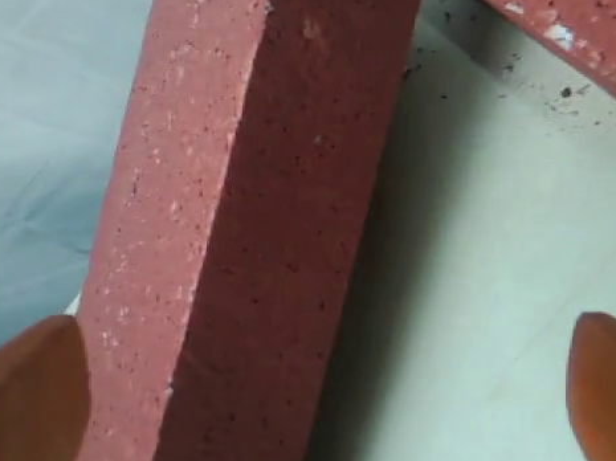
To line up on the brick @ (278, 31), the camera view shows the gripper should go up.
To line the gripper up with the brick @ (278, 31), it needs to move 1.3cm to the left.
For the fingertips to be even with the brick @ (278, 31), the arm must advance 7.9cm.
